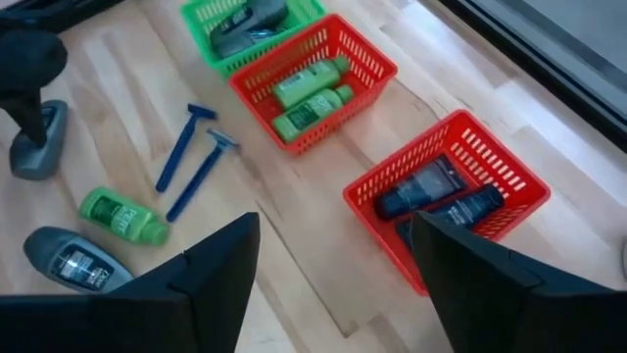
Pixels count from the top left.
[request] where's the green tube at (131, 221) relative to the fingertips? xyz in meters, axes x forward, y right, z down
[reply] (0.220, -0.197, 0.029)
